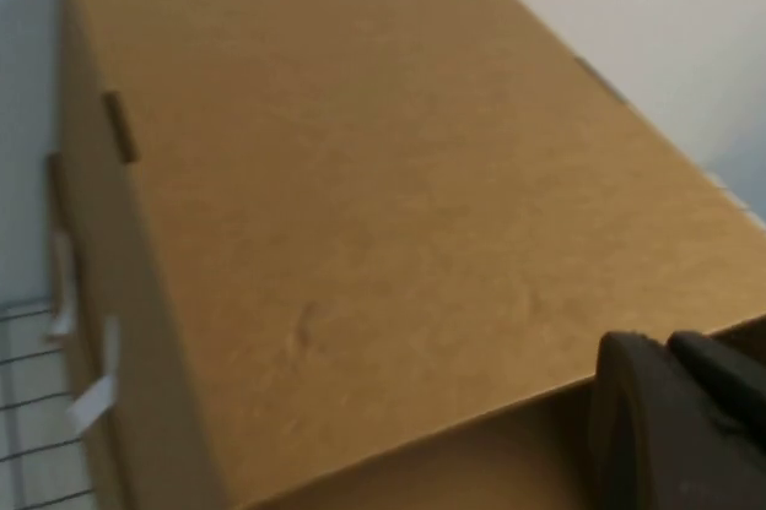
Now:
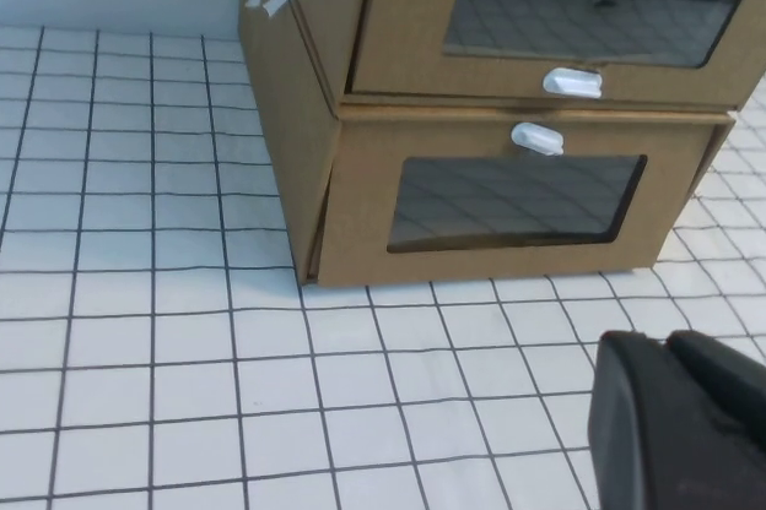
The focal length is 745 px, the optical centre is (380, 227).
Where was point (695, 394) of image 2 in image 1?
on the gripper
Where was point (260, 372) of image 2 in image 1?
out of view
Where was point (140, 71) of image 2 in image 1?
out of view
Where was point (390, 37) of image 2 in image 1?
out of view
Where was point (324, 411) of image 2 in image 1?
out of view
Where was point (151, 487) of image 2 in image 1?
out of view
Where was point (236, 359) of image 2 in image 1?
out of view
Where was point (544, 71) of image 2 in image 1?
out of view
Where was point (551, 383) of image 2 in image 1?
out of view
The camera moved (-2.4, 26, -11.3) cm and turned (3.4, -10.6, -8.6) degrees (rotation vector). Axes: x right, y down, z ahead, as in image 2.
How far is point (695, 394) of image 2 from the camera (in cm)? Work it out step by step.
In image 1: it moves with the camera, so can't triangulate
Depth ≈ 9.5 cm
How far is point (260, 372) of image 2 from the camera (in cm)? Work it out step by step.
In image 1: out of view, so can't triangulate
Depth ≈ 44.9 cm
